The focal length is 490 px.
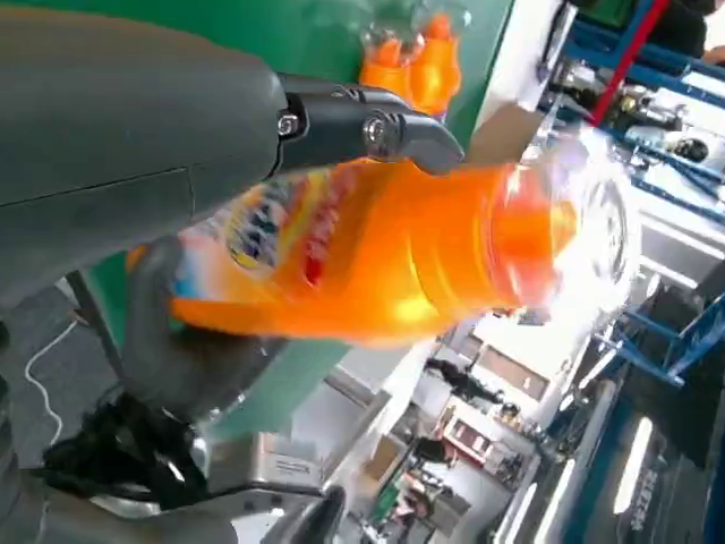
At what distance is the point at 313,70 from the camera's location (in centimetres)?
42.5

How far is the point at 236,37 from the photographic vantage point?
0.34 metres

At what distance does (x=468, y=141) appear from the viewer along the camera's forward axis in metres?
0.84

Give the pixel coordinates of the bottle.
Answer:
[385,260]

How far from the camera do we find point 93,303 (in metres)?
0.35
